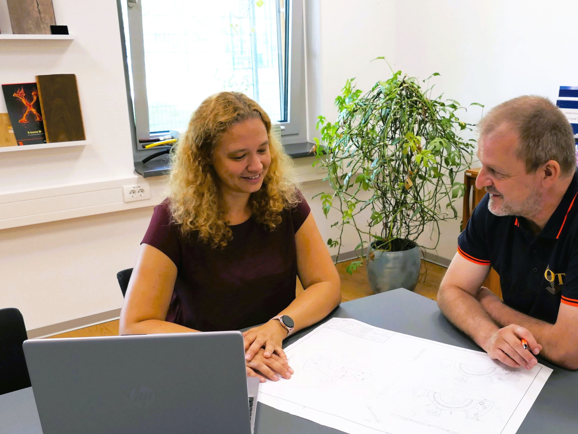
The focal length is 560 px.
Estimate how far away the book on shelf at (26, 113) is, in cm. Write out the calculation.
Endpoints: (19, 83), (29, 144)
True size ≈ 28.5 cm
Apparent size = √((29 - 19)² + (144 - 83)²) = 62 px
Distance = focal length × true size / apparent size = 560 × 28.5 / 62 = 257.4 cm
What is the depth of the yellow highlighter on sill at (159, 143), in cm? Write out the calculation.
Endpoints: (144, 146), (177, 140)
True size ≈ 19.7 cm
Apparent size = √((177 - 144)² + (146 - 140)²) = 34 px
Distance = focal length × true size / apparent size = 560 × 19.7 / 34 = 324.5 cm
